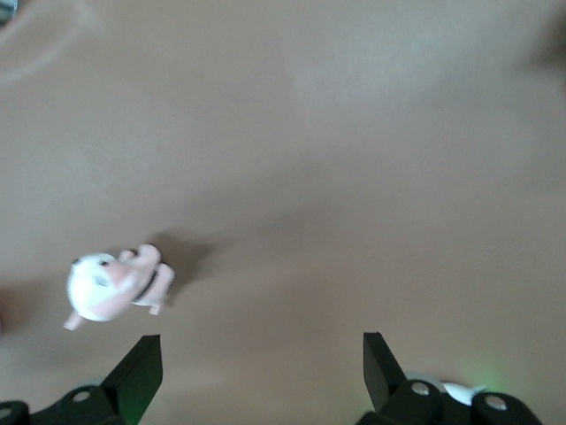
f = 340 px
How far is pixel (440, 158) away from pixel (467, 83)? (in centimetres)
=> About 11.8 centimeters.
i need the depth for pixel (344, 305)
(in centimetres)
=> The camera is 67.1 centimeters from pixel (344, 305).
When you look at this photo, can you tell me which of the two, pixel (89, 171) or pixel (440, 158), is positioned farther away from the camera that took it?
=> The farther one is pixel (89, 171).
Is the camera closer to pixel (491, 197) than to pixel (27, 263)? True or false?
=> True
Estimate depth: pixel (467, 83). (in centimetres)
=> Roughly 52.5 centimeters.
